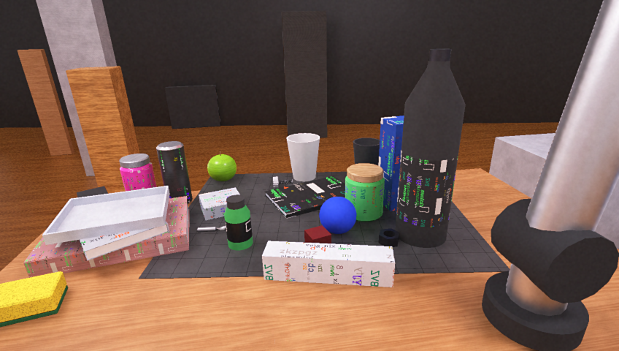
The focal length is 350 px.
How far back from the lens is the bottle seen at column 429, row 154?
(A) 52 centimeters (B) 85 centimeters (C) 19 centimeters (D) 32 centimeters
A
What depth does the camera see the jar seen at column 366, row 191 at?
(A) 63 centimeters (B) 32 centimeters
A
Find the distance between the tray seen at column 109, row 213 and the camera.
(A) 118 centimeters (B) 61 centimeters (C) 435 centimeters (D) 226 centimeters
B
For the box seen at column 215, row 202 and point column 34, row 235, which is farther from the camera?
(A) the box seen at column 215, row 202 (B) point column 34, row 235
B
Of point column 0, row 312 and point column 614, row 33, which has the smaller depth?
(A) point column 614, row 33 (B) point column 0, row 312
A
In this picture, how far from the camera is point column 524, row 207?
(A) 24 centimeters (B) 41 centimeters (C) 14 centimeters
B
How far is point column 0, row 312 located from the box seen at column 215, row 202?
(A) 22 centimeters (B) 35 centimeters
B
